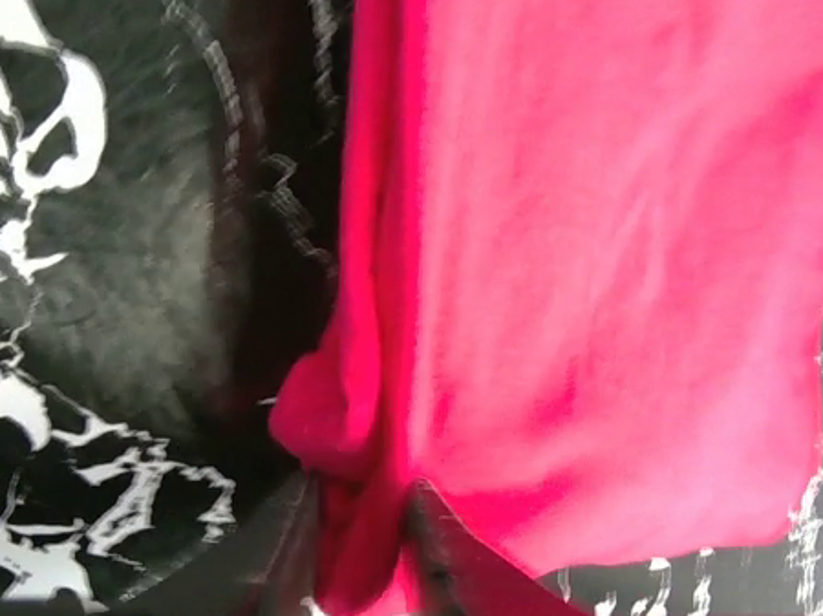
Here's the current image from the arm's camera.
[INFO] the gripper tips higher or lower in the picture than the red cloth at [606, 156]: lower
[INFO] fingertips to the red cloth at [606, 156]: 109 millimetres
